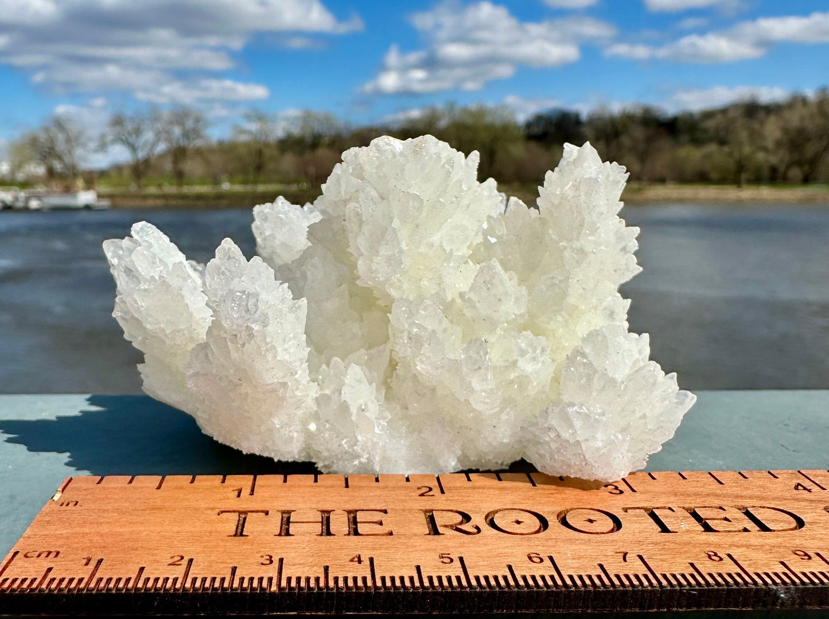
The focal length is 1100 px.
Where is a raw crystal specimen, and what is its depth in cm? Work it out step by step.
Pixel: (410, 322)
Opposite edges: (116, 313), (646, 339)
Size in the image = sqrt((646 - 116)^2 + (339 - 313)^2) = 531 px
Physical size ≈ 8.0 cm
Distance from the camera = focal length * physical size / size in the image = 1100 * 8.0 / 531 = 16.6 cm
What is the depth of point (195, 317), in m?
0.171
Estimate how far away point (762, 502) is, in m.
0.154
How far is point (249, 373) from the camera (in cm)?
15.8
